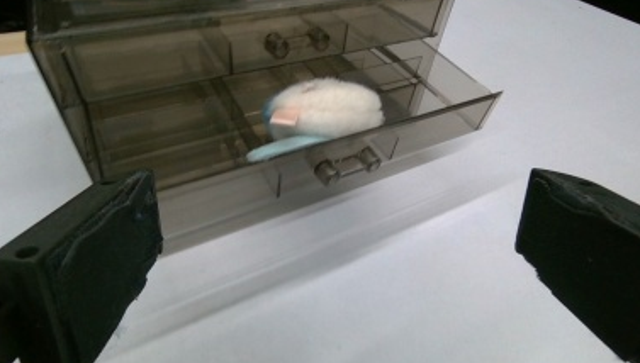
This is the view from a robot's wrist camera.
(1) dist the fluffy white powder puff at pixel 328,107 to the surface at 571,348?
a) 0.309 meters b) 0.091 meters c) 0.168 meters d) 0.049 meters
Solution: c
(2) dist the surface at 216,207 to the surface at 184,211?
Solution: 0.015 meters.
(3) dist the surface at 325,299 to the surface at 231,194?
a) 0.021 meters b) 0.039 meters c) 0.071 meters
Solution: c
(4) dist the surface at 306,226 to the surface at 223,265?
a) 0.030 meters b) 0.052 meters c) 0.160 meters d) 0.091 meters
Solution: b
(5) Compute the depth of the surface at 184,211 in camera coordinates.
a) 0.098 meters b) 0.164 meters
Solution: b
(6) Compared with the surface at 306,226, is the fluffy white powder puff at pixel 328,107 closer to the camera?
a) Yes b) No
Solution: a
